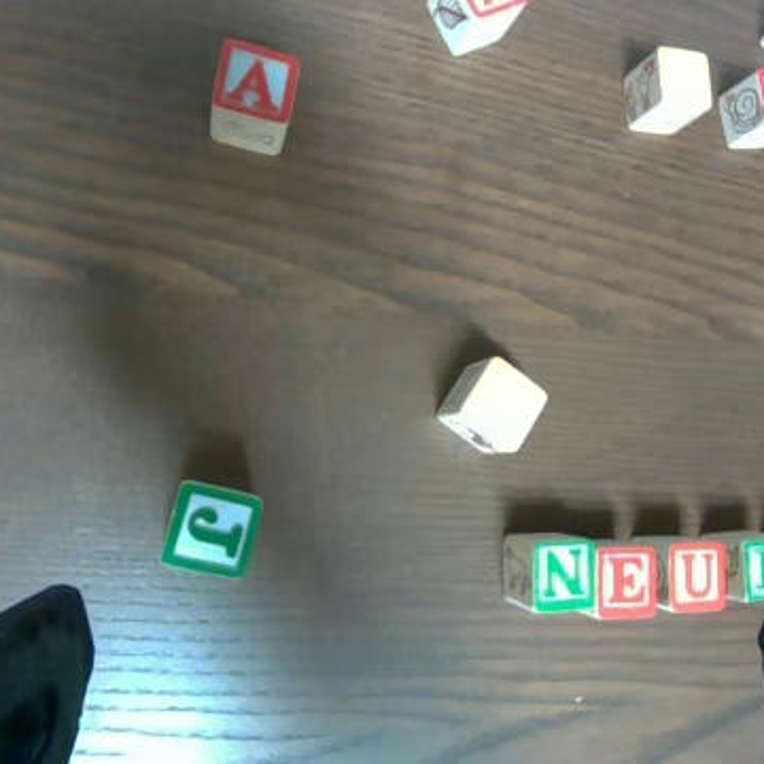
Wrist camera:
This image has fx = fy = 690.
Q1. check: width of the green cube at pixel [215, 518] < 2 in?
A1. Yes.

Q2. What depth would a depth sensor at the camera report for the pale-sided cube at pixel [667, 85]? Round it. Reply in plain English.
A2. The pale-sided cube at pixel [667, 85] lies at roughly 13 in from the camera.

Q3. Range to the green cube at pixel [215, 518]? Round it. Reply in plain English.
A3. The distance from the camera to the green cube at pixel [215, 518] comes out to 10 in.

